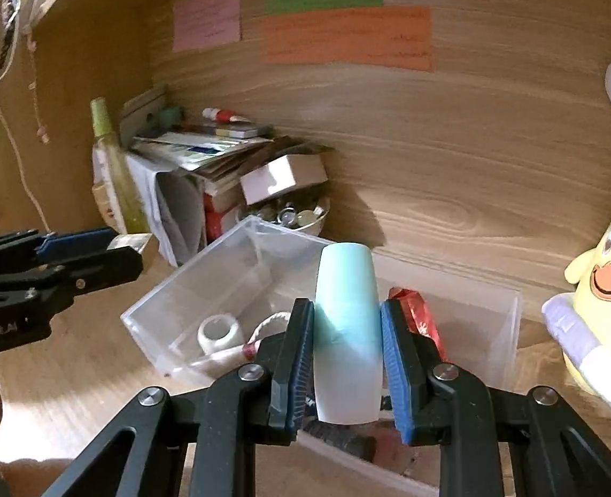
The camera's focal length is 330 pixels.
| extra depth of the spot at (108, 182) over the pale teal tube near (347, 334) (mm) | 249 |
| distance to the spot at (498, 169) minus distance to the spot at (450, 27) (mm) | 48 |
| estimated depth of the spot at (532, 17) (mm) | 178 |
